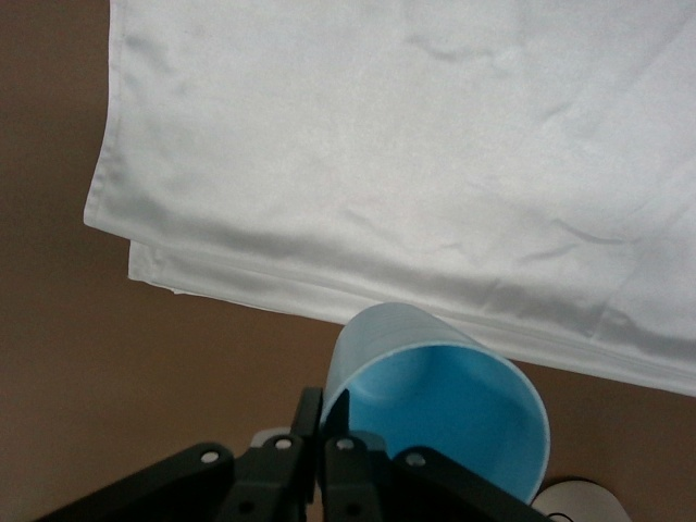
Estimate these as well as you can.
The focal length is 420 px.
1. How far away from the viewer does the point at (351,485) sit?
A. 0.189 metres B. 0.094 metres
B
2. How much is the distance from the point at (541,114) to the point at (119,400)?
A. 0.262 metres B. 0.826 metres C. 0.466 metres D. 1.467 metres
C
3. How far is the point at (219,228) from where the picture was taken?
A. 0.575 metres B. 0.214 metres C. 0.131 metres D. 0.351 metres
D
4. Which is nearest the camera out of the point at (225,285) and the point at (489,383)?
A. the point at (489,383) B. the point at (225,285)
A
